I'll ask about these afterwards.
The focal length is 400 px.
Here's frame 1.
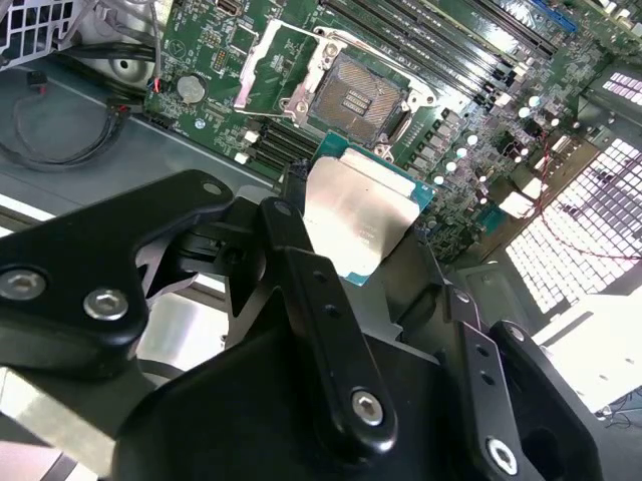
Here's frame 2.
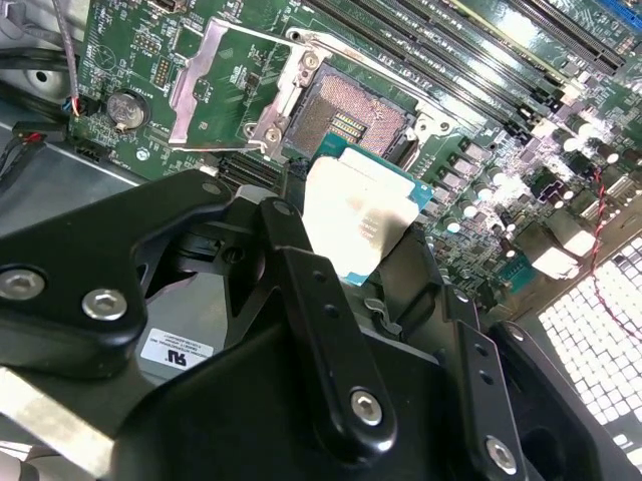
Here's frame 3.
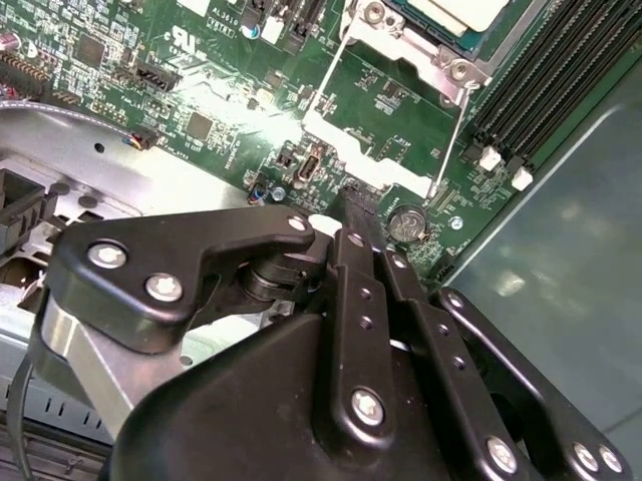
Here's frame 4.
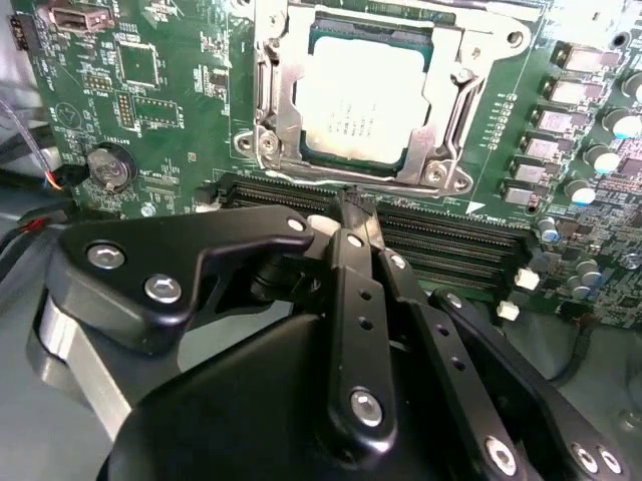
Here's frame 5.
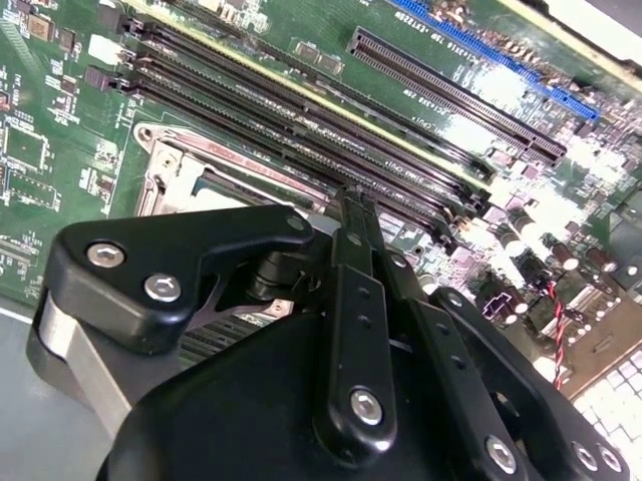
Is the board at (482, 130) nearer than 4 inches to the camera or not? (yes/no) No
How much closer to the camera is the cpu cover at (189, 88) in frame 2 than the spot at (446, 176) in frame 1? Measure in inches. 6.7 inches
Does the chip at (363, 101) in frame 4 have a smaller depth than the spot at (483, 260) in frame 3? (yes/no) Yes
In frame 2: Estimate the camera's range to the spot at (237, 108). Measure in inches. 8.7 inches
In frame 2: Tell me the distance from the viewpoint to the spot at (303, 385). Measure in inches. 2.7 inches
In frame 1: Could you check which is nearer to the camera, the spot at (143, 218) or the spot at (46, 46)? The spot at (143, 218)
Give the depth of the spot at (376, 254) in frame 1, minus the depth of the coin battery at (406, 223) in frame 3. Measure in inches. -2.5 inches
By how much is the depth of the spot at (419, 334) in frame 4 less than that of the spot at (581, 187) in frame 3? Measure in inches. 3.4 inches
